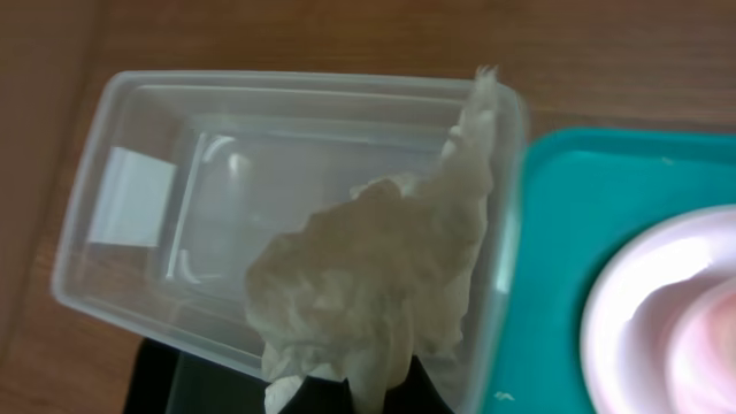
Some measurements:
Input: Find the difference in distance from the camera, the surface at (22, 246) versus the surface at (566, 251). Give it in centimeters.
Output: 19.0 centimetres.
Input: Find the difference in distance from the camera, the surface at (368, 102) versus the surface at (492, 316). Give it in centimeters.
Output: 7.7 centimetres.
Input: Find the difference in distance from the camera, the surface at (147, 228) versus the surface at (83, 278). Give it in centimeters.
Output: 4.8 centimetres.
Input: How far is the surface at (566, 251) to the surface at (22, 246) in centimeters?
Output: 60.1 centimetres.
Input: How far away from the viewer does the surface at (597, 274) sit in centimeters?
Output: 25.8 centimetres.
Input: The surface at (597, 274) to the surface at (368, 102), how far in centimeters?
Output: 19.9 centimetres.
